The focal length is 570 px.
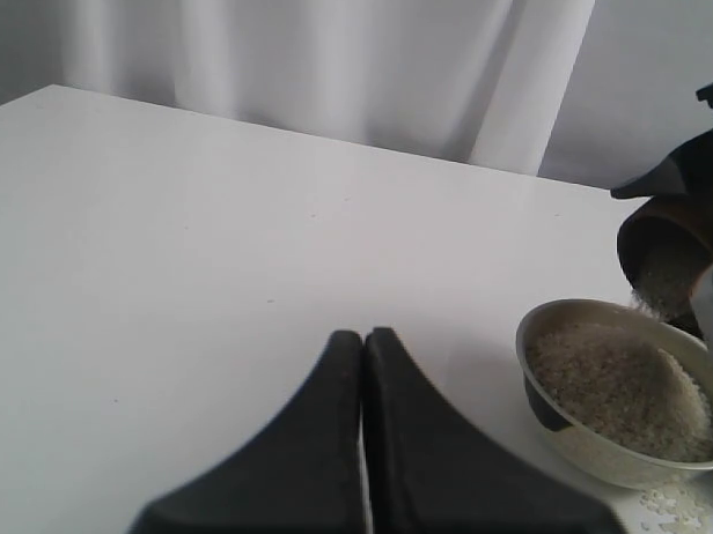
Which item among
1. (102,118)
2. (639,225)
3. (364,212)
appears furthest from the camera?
(102,118)

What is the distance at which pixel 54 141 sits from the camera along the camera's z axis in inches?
23.19

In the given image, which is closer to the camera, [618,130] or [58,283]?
[58,283]

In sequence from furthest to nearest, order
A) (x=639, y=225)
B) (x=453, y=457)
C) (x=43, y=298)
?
(x=43, y=298) > (x=639, y=225) > (x=453, y=457)

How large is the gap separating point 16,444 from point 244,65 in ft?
1.652

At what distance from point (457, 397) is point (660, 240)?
152 millimetres

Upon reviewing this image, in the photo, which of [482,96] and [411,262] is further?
[482,96]

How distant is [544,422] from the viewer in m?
0.317

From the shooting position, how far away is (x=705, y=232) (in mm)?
271

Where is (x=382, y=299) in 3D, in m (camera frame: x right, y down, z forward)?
(0.020, 0.025, 0.442)

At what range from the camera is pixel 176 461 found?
305 millimetres

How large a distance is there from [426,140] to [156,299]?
40.9 cm

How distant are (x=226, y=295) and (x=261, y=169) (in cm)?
21.6

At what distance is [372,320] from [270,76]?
1.273ft

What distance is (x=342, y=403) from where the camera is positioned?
8.7 centimetres

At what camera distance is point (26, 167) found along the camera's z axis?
541 millimetres

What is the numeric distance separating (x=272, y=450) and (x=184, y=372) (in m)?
0.304

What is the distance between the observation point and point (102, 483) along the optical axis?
0.292m

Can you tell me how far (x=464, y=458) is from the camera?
70 mm

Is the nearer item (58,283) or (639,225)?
(639,225)

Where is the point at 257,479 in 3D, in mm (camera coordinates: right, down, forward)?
(-11, 23, 64)

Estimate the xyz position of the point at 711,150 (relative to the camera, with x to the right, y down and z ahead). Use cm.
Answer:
(16.0, -5.3, 25.8)

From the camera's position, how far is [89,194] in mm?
516
